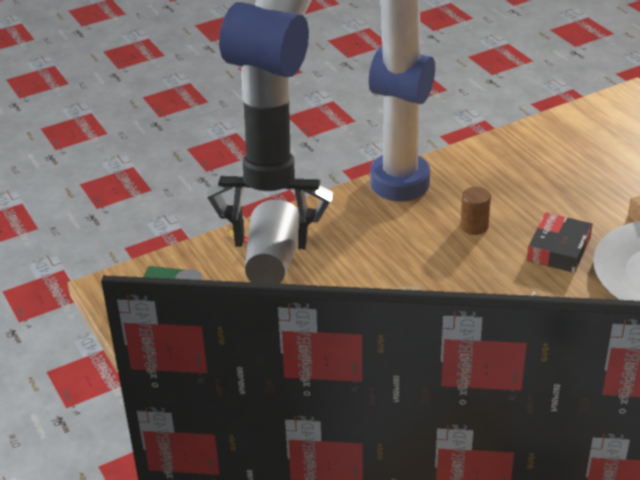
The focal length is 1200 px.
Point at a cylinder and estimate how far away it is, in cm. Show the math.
Pixel: (475, 210)
Edges: (474, 234), (477, 187)
Size in pixels = sqrt((477 - 474)**2 + (234 - 187)**2) = 47 px
Actual size ~ 6.8 cm
Depth = focal length * actual size / size in pixels = 1200 * 6.8 / 47 = 173.6 cm
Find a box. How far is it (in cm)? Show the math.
Pixel: (559, 242)
Edges: (533, 235), (585, 248)
Size in pixels = sqrt((585 - 533)**2 + (248 - 235)**2) = 54 px
Actual size ~ 7.5 cm
Depth = focal length * actual size / size in pixels = 1200 * 7.5 / 54 = 166.7 cm
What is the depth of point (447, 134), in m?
3.141
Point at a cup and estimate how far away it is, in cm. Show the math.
Pixel: (271, 241)
Edges: (248, 238), (297, 244)
Size in pixels = sqrt((297 - 248)**2 + (244 - 238)**2) = 49 px
Actual size ~ 6.1 cm
Depth = focal length * actual size / size in pixels = 1200 * 6.1 / 49 = 149.4 cm
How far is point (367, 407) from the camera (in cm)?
110.5
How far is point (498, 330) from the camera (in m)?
1.028
